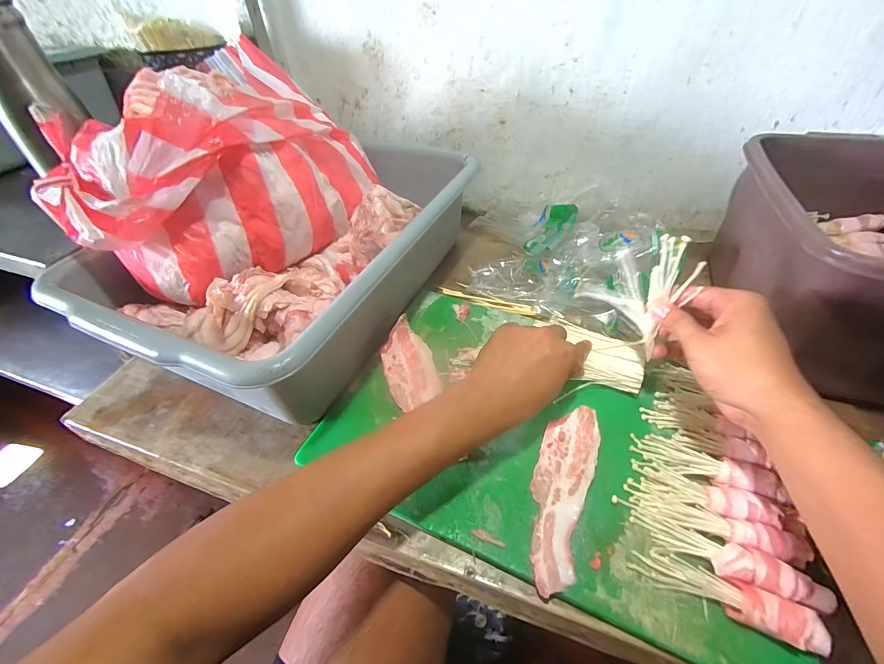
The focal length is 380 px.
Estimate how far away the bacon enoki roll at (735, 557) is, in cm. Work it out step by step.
Endpoints: (634, 521), (835, 595)
True size ≈ 16.8 cm
Size in the image = √((835 - 634)² + (595 - 521)²) = 214 px
Depth = focal length · true size / size in the image = 380 · 16.8 / 214 = 29.8 cm
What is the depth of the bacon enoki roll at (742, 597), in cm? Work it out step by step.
Endpoints: (632, 552), (831, 640)
True size ≈ 16.4 cm
Size in the image = √((831 - 632)² + (640 - 552)²) = 218 px
Depth = focal length · true size / size in the image = 380 · 16.4 / 218 = 28.6 cm
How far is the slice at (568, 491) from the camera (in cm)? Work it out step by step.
Endpoints: (580, 406), (544, 599)
True size ≈ 18.5 cm
Size in the image = √((580 - 544)² + (599 - 406)²) = 196 px
Depth = focal length · true size / size in the image = 380 · 18.5 / 196 = 35.9 cm
